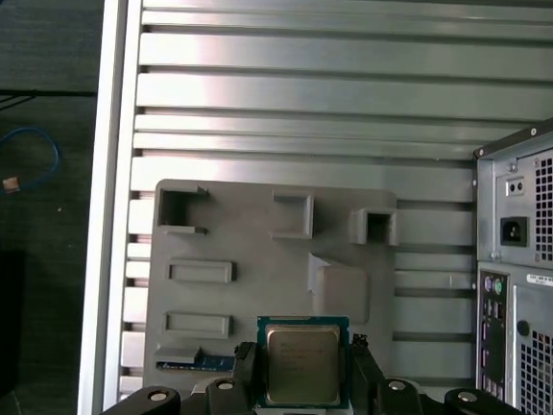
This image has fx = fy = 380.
Question: How far into the scene is the cpu @ <303, 362>, counting from the camera?
(1) 15.1 cm
(2) 7.1 cm
(3) 1.6 cm
(4) 3.4 cm
Answer: (1)

Question: Give the depth of the point at <36, 325> relative to the camera.
(1) 211.2 cm
(2) 119.1 cm
Answer: (2)

Question: Need depth of the point at <144, 294> from the camera.
(1) 34.6 cm
(2) 63.5 cm
Answer: (1)

Question: Which is nearer in depth, the point at <468, 245> or the point at <7, 139>?
(1) the point at <468, 245>
(2) the point at <7, 139>
Answer: (1)

Question: Give the 3D distance separating the point at <468, 245> and the cpu @ <303, 362>.
(1) 11.7 cm
(2) 38.2 cm
(3) 25.7 cm
(4) 17.4 cm
Answer: (3)

Question: Checking: how far is the point at <441, 85> from the point at <7, 139>?
(1) 298.2 cm
(2) 137.1 cm
Answer: (2)

